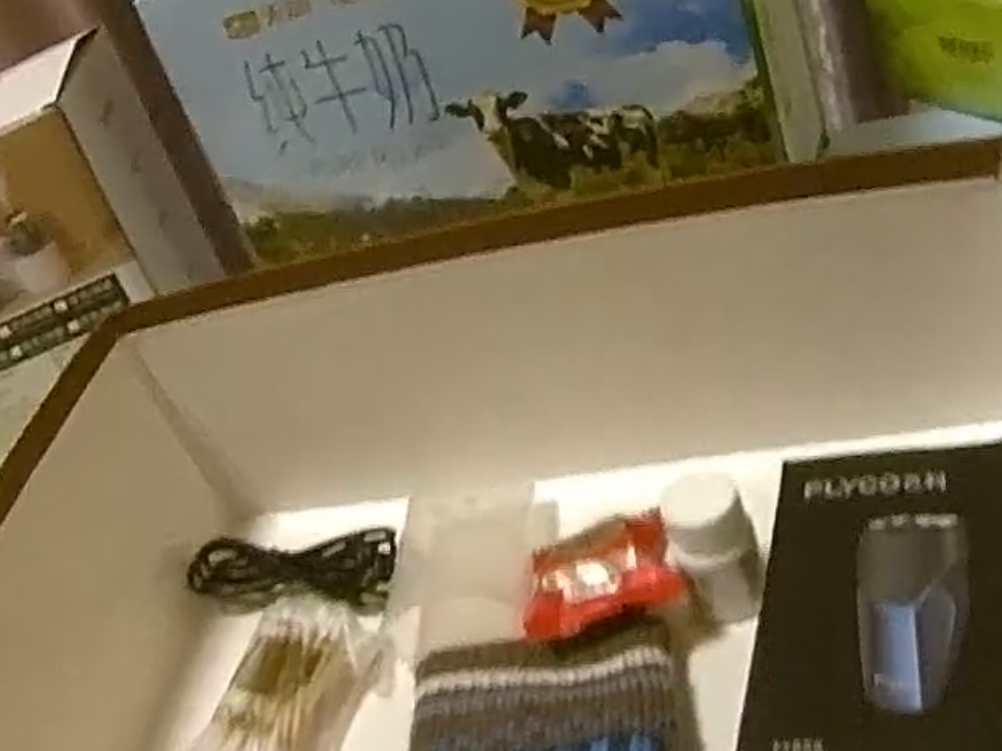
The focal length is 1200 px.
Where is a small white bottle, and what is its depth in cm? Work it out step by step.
Location: (710, 536)
Endpoints: (689, 474), (738, 622)
Size in pixels = sqrt((738 - 689)^2 + (622 - 474)^2) = 156 px
Real size ≈ 5.2 cm
Depth = focal length * real size / size in pixels = 1200 * 5.2 / 156 = 40.0 cm
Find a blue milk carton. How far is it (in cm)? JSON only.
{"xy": [461, 29], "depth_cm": 47.6}
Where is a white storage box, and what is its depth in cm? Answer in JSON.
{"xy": [755, 320], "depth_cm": 40.4}
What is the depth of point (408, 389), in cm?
44.6
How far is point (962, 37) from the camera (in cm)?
55.3
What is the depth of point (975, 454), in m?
0.353
